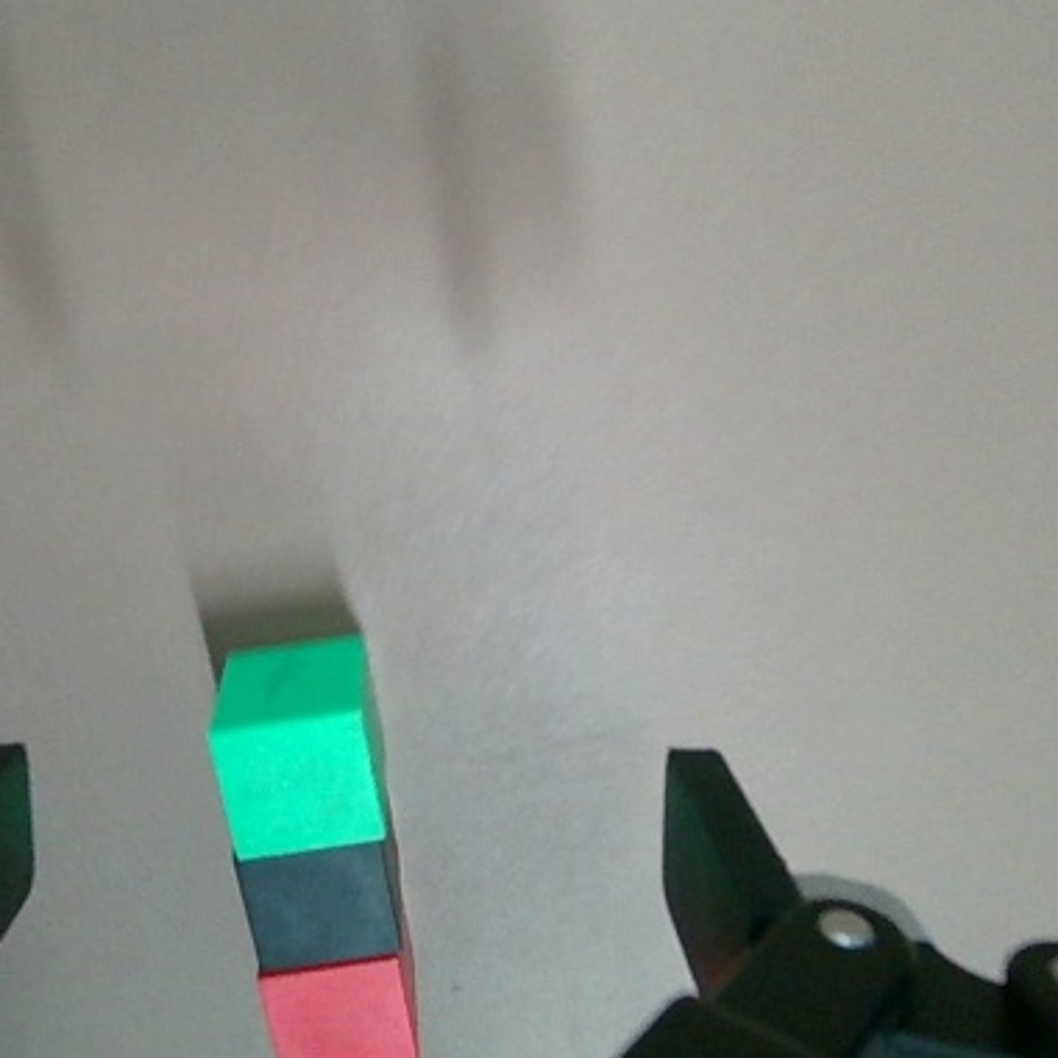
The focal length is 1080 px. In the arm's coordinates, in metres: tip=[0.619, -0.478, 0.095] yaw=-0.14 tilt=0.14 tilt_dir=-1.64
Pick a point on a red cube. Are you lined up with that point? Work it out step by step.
Red cube: pixel (338, 1012)
Going straight down, the gripper lands at: (370, 569)
Gap right in the picture ≈ -0.009 m
Gap up in the picture ≈ -0.087 m
Picture right, in the arm's axes = (cos(yaw), sin(yaw)) = (cos(-0.14), sin(-0.14)) = (0.990, -0.140)
Picture up, in the arm's axes = (-sin(yaw), cos(yaw)) = (0.140, 0.990)
Move = gap right × picture right + gap up × picture up = -0.009 × (0.990, -0.140) + (-0.087) × (0.140, 0.990) = (-0.021, -0.085) m
Goal = tip + move = (0.619, -0.478) + (-0.021, -0.085) = (0.598, -0.563) m
Distance to move = √((-0.021)² + (-0.085)²) = 0.088 m
Lined up (within 0.02 m)? 0.088 ≥ 0.02, so no
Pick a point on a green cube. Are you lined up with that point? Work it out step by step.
Green cube: pixel (293, 725)
Going straight down, the gripper lands at: (370, 569)
Gap right in the picture ≈ -0.015 m
Gap up in the picture ≈ -0.015 m
Picture right, in the arm's axes = (cos(yaw), sin(yaw)) = (cos(-0.14), sin(-0.14)) = (0.990, -0.140)
Picture up, in the arm's axes = (-sin(yaw), cos(yaw)) = (0.140, 0.990)
Move = gap right × picture right + gap up × picture up = -0.015 × (0.990, -0.140) + (-0.015) × (0.140, 0.990) = (-0.017, -0.013) m
Goal = tip + move = (0.619, -0.478) + (-0.017, -0.013) = (0.602, -0.491) m
Distance to move = √((-0.017)² + (-0.013)²) = 0.021 m
Lined up (within 0.02 m)? 0.021 ≥ 0.02, so no
